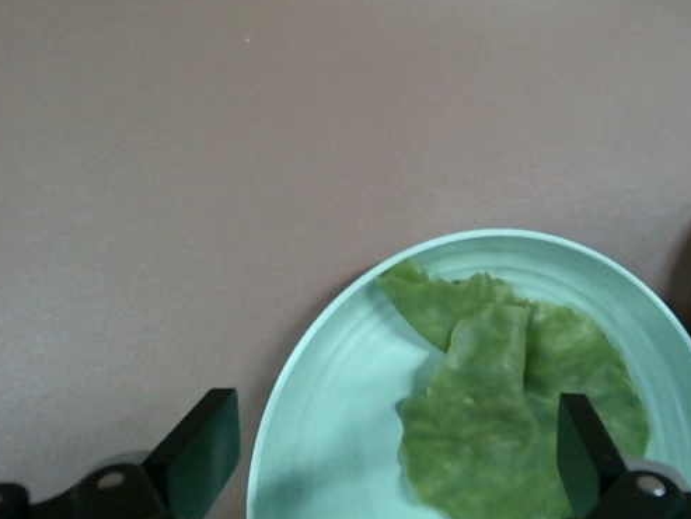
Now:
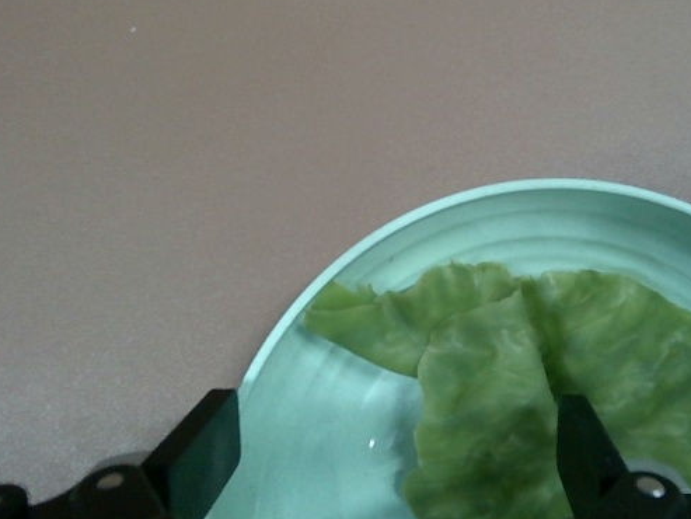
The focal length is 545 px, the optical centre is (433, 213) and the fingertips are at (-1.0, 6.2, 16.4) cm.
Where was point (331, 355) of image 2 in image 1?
[378, 313]
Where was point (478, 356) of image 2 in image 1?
[495, 338]
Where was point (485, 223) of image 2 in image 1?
[506, 252]
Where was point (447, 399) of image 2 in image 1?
[466, 357]
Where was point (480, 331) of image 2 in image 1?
[501, 322]
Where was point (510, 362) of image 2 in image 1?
[514, 348]
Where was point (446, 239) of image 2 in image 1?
[477, 255]
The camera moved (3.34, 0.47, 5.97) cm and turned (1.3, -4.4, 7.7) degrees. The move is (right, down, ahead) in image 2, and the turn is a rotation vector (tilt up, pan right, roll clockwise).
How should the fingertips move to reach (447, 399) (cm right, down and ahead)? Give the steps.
Match in image 1: (466, 357)
Lens distortion: small
Corrected for the turn = (466, 357) rotated by (-1.3, 4.4, -7.7) degrees = (529, 363)
Disparity in x = 529 - 447 = 82 px
Pixels from centre = 529 - 433 = 96 px
Depth = (focal length * move right - pixels from centre * move ahead) / disparity = (545 * 3.34 - 96 * 5.97) / 82 = (1820.3 - 573.12) / 82 = 1247.18 / 82 = 15.2 cm
Right of the camera = (x - centre x) * depth / focal length = (447 - 433) * 15.2 / 545 = 0.4 cm
Down from the camera = (y - centre y) * depth / focal length = (399 - 213) * 15.2 / 545 = 5.2 cm
Offset = (right, down, depth) - fingertips = (0.4, 5.2, 15.2) - (-1.0, 6.2, 16.4) = (1.4, -1.0, -1.2) cm
Is that point where the fingertips would close? maybe
